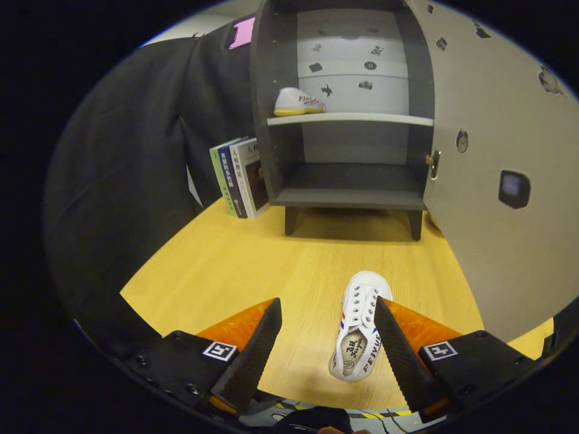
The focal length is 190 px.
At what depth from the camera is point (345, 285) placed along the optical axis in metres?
0.261

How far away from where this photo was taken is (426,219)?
358mm

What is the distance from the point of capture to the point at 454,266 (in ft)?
0.741

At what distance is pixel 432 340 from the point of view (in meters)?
0.053

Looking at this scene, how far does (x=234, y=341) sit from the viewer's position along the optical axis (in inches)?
2.95

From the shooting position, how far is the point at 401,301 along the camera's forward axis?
21.0 cm

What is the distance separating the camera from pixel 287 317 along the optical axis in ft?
0.746

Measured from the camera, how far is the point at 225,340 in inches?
2.93
